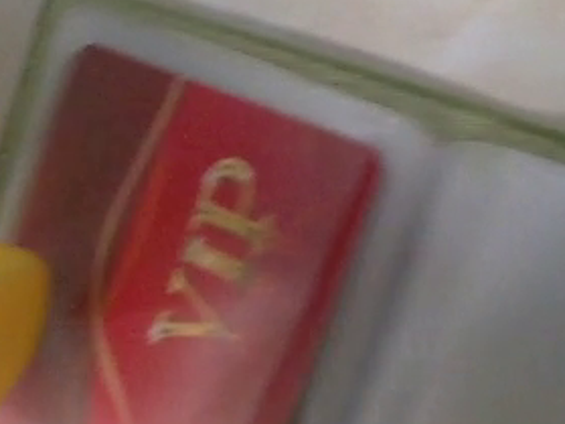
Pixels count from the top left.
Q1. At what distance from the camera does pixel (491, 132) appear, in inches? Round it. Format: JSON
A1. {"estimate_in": 4}

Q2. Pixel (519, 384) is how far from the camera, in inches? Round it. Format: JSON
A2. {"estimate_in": 4}

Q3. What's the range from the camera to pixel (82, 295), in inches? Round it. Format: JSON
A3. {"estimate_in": 5}

